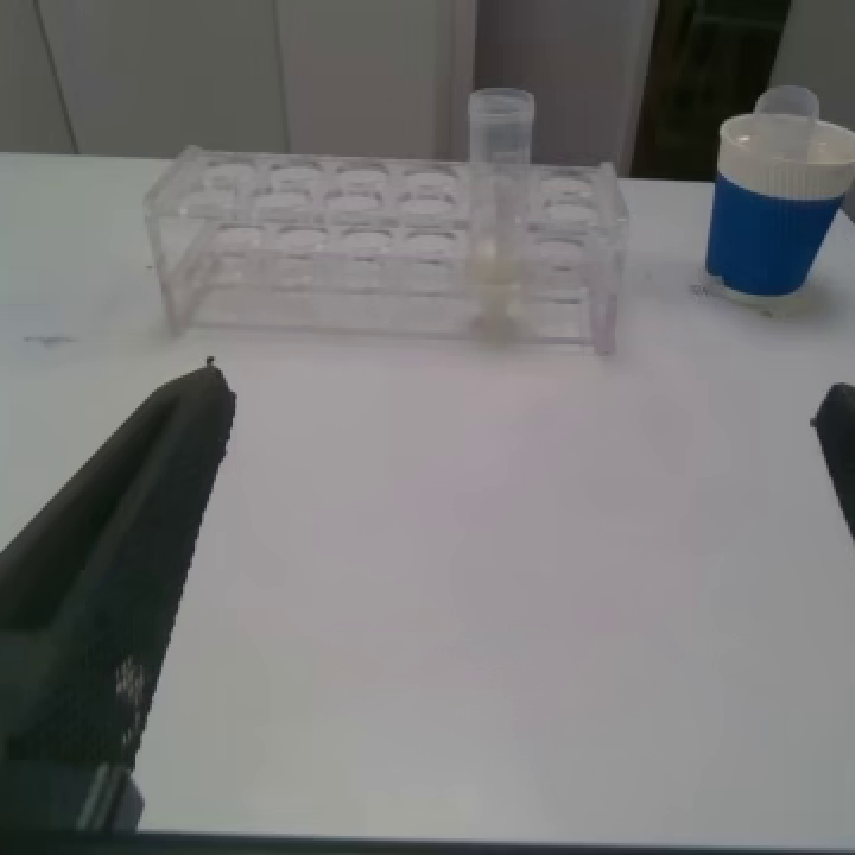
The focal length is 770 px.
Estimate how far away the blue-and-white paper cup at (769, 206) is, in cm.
40.7
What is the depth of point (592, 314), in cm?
41.2
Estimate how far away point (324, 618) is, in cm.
27.9
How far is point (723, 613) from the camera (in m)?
0.285
